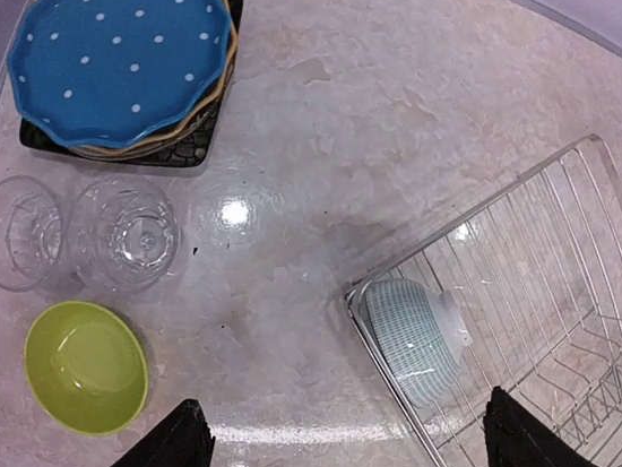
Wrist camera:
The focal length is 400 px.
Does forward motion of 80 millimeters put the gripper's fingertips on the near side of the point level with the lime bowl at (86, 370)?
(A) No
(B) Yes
B
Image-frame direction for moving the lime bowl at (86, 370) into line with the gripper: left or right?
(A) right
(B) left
A
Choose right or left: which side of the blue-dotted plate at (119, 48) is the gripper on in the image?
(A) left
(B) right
B
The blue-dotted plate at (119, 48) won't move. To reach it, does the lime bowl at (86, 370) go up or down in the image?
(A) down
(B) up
B
